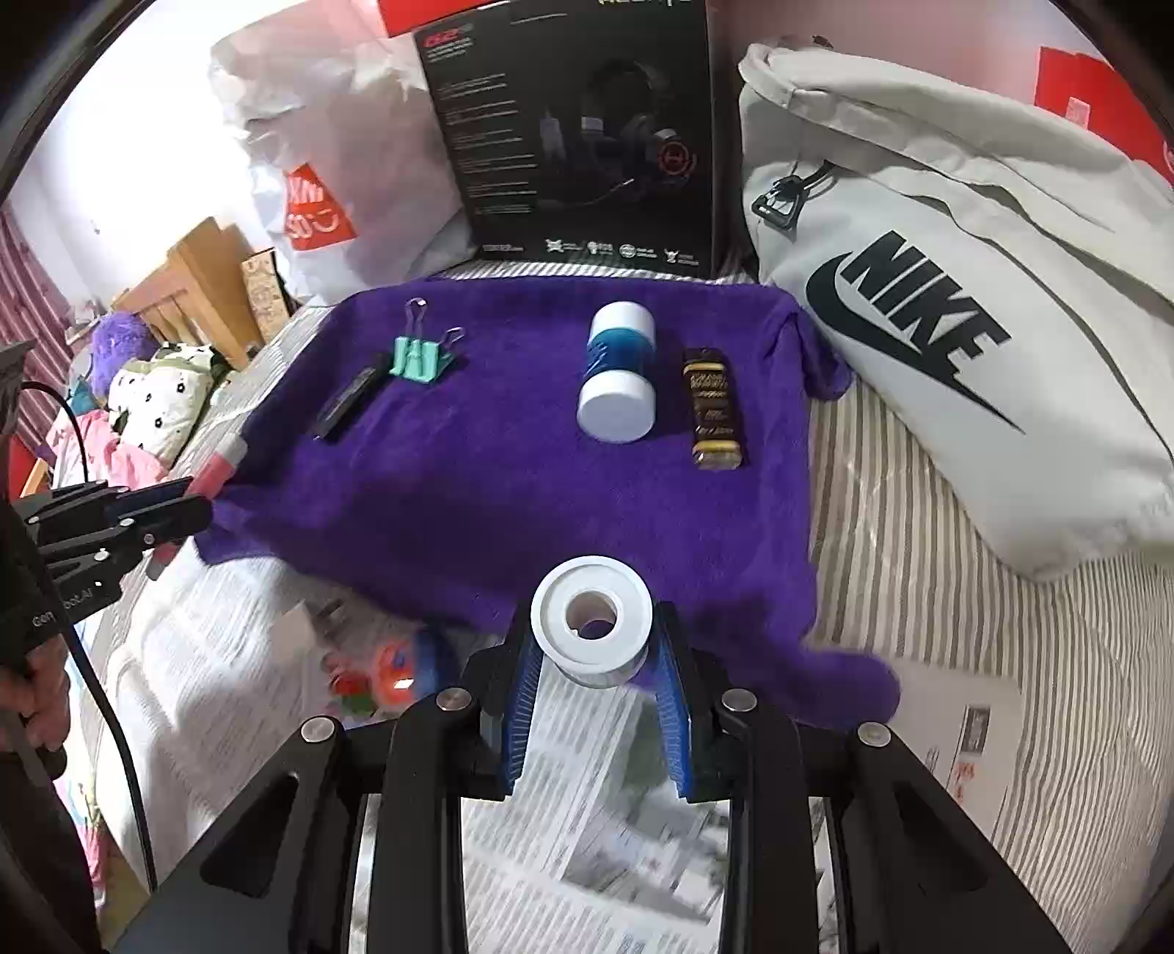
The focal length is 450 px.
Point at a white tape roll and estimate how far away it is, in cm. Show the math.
Position in the image: (588, 594)
Edges: (531, 622), (651, 622)
Size in pixels = 651 - 531 = 120 px
Real size ≈ 2.7 cm
Depth = focal length × real size / size in pixels = 450 × 2.7 / 120 = 10.1 cm
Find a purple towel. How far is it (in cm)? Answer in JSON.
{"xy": [462, 488], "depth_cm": 22.3}
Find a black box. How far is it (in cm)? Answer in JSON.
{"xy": [577, 111], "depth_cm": 21.7}
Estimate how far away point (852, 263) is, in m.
0.184
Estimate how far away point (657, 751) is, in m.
0.151
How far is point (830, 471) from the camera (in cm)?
20.7
